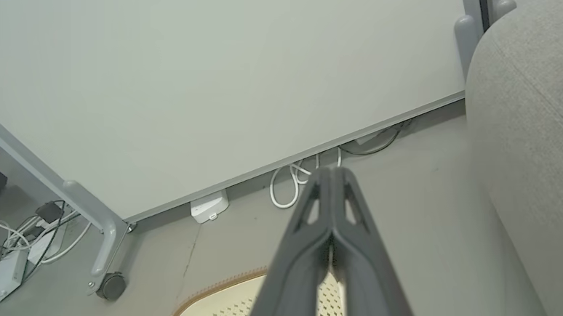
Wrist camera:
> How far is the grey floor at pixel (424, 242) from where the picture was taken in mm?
About 600 millimeters
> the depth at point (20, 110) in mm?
About 785 millimeters
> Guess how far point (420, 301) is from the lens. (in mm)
About 528 millimeters
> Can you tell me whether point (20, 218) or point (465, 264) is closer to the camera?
Point (465, 264)
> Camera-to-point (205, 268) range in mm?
About 821 millimeters
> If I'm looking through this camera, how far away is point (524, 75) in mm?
About 303 millimeters
